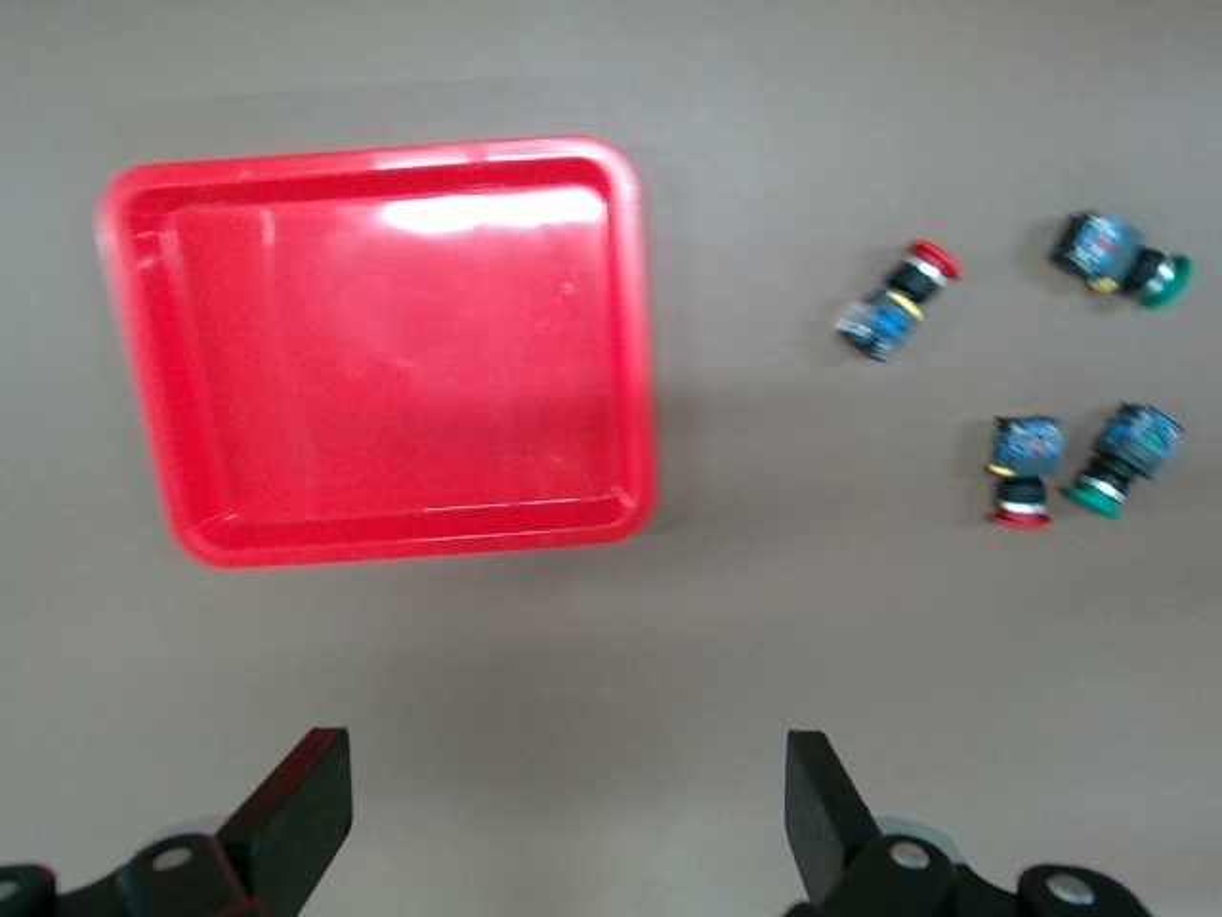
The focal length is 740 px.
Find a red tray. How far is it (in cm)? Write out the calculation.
Position in the image: (388, 344)
Edges: (135, 370), (645, 335)
Size in pixels = √((645 − 135)² + (370 − 335)²) = 511 px
Actual size ≈ 32.9 cm
Distance from the camera = focal length × actual size / size in pixels = 740 × 32.9 / 511 = 47.6 cm
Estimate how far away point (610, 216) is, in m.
0.478
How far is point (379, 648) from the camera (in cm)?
55.6
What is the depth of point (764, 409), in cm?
52.2
